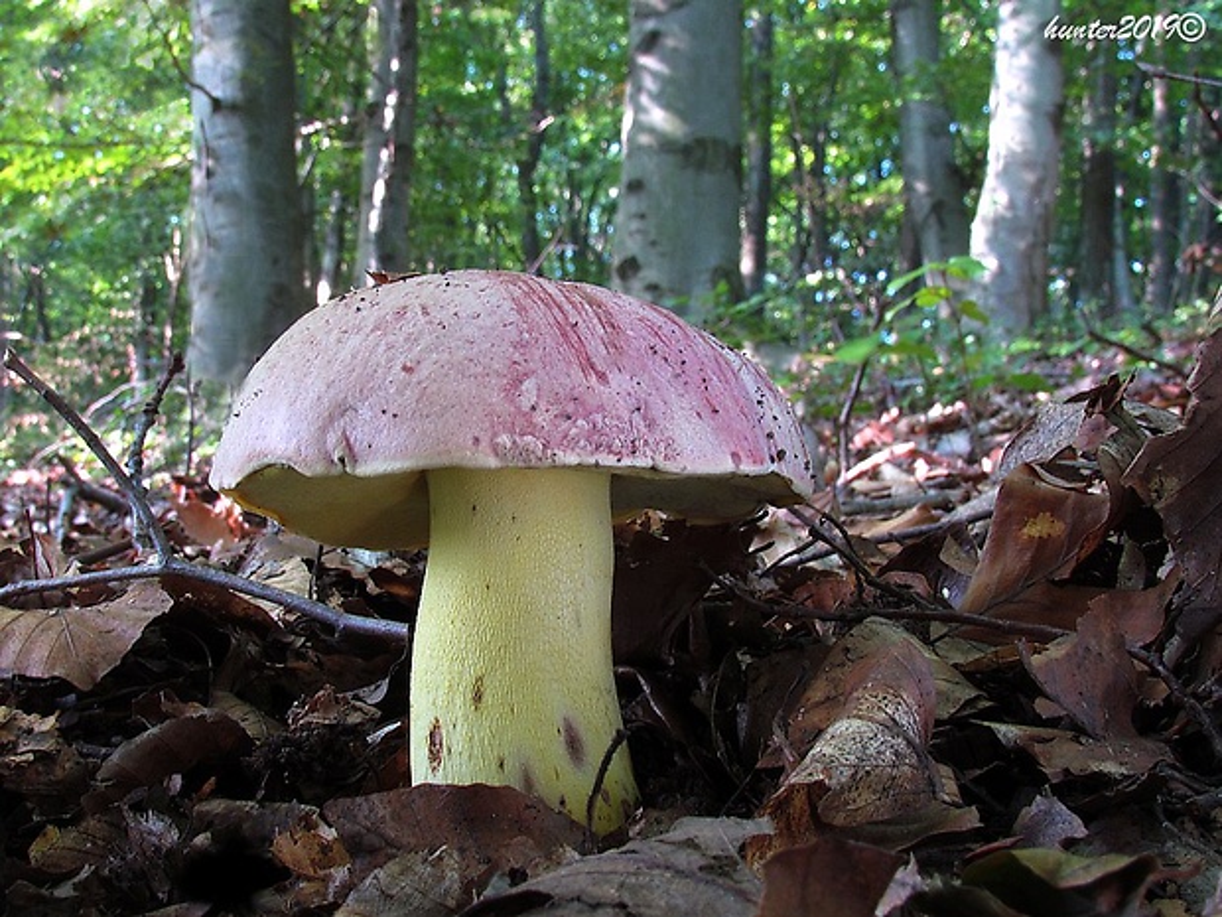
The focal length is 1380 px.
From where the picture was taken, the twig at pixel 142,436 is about 35.6 centimetres away.
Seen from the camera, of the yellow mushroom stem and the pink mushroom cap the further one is the yellow mushroom stem.
